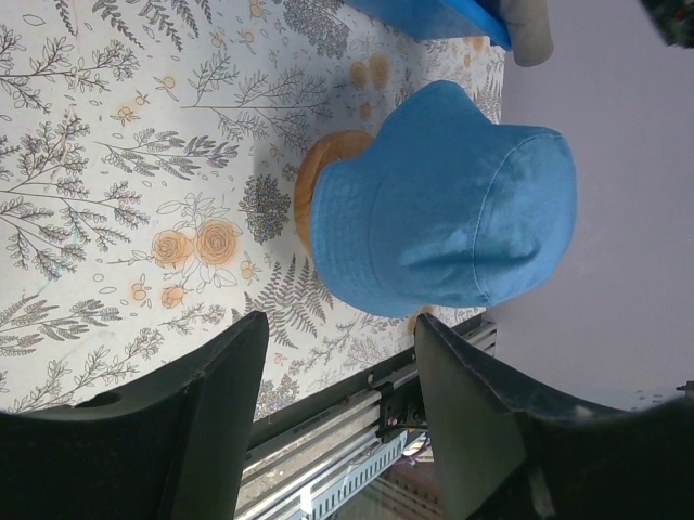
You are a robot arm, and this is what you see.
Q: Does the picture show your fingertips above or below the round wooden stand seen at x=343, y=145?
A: below
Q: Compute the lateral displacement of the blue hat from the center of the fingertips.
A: 75 mm right
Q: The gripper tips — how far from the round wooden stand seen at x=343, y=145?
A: 316 mm
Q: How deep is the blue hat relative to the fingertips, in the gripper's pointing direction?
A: 135 mm
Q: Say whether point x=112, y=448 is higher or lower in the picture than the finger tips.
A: lower
